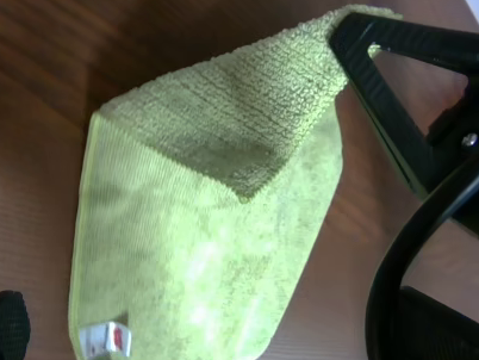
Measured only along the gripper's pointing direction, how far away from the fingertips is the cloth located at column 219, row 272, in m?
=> 0.165
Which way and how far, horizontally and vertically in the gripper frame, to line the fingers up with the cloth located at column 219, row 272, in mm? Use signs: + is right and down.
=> [18, 131]
